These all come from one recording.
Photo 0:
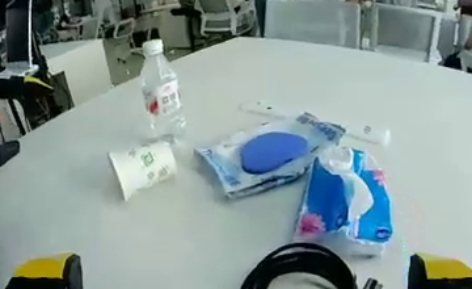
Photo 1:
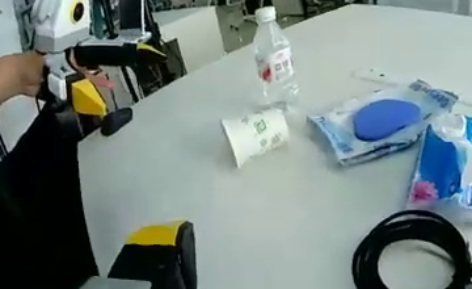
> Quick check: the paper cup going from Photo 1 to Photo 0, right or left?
left
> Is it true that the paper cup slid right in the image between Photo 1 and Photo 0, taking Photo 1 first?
no
